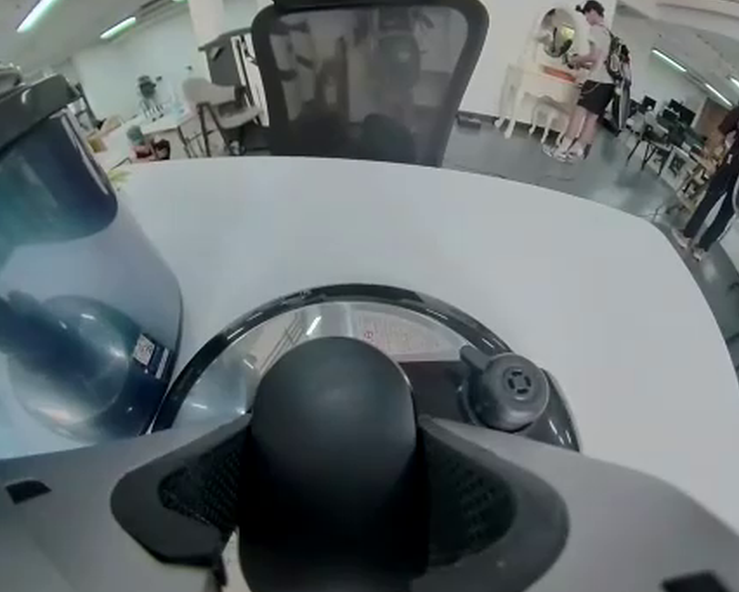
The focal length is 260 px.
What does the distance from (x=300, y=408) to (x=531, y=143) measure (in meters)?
3.52

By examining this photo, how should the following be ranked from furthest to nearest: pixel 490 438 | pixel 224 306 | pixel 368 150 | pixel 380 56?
pixel 368 150, pixel 380 56, pixel 224 306, pixel 490 438

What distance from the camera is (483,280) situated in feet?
0.78

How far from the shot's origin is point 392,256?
249 mm

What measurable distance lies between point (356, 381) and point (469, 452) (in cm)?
4.6

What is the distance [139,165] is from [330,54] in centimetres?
48.6

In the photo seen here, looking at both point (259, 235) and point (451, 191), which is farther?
point (451, 191)

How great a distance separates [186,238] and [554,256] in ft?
1.36

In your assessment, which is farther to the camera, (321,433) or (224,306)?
(224,306)

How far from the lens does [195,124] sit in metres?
1.79

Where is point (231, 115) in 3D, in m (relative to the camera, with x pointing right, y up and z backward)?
(-1.004, 1.366, -1.566)

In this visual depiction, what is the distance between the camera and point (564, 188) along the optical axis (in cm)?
202.1

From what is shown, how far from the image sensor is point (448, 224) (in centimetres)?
27.7

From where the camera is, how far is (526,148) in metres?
2.40

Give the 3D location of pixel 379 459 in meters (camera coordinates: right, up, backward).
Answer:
(0.004, -0.058, -0.086)

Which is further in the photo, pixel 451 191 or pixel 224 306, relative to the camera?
pixel 451 191

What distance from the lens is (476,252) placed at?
256 mm

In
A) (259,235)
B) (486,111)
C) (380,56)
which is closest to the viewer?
(259,235)

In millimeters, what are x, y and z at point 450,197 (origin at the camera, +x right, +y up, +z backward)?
(100, 120, -307)

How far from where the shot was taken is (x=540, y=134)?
268.0cm

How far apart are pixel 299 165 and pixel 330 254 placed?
0.20 meters

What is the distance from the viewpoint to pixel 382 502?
0.278 ft

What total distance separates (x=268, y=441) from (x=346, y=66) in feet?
2.17
